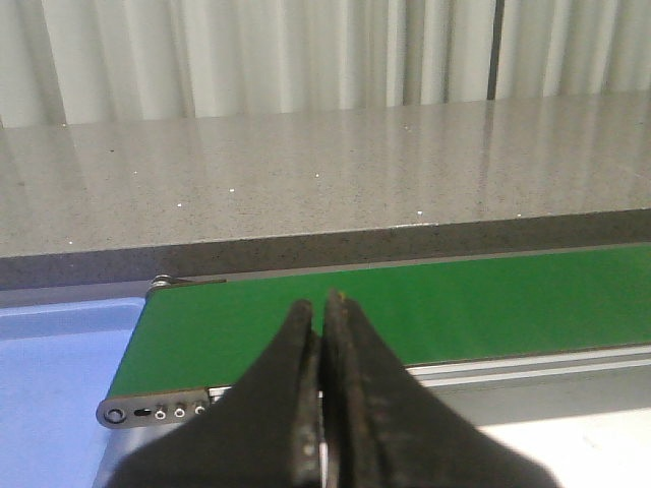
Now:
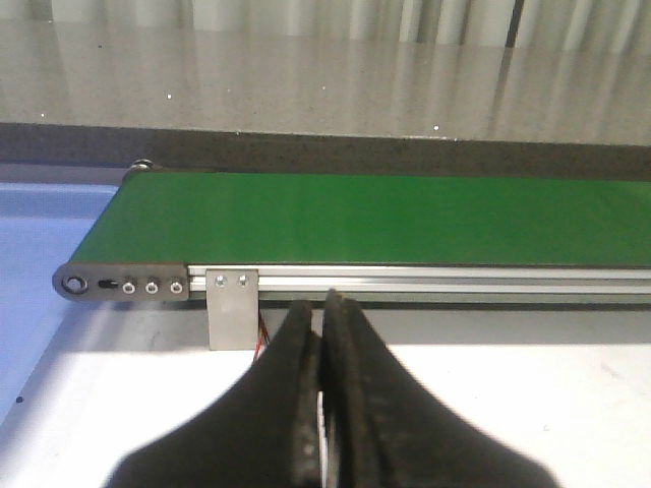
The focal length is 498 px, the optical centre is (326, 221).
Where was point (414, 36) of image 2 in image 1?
[400, 96]
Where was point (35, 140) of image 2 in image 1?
[66, 267]
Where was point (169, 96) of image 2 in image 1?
[179, 204]
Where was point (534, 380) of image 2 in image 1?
hidden
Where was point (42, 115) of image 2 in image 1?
[70, 243]
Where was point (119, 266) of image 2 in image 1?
[150, 396]
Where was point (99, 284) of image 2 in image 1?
[135, 413]
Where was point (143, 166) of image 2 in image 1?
[162, 282]
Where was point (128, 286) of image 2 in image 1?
[160, 413]
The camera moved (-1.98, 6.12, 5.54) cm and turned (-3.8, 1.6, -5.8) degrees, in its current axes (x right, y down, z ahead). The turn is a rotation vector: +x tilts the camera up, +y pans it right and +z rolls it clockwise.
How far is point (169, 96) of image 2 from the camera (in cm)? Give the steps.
Same point in image 1: (179, 204)
Lens distortion: small
Corrected for the turn = (179, 204) rotated by (3.8, -1.6, 5.8) degrees = (167, 155)
Disparity in y = 155 - 96 = 59 px
Pixels from centre = 155 - 221 = -66 px
Depth = (focal length * move down - pixels from centre * move ahead) / disparity = (498 * 6.12 - (-66) * 5.54) / 59 = (3047.76 - (-365.64)) / 59 = 3413.4 / 59 = 57.9 cm
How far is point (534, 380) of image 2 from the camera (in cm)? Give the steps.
Same point in image 1: hidden, so can't triangulate
Depth by eye: about 34.8 cm
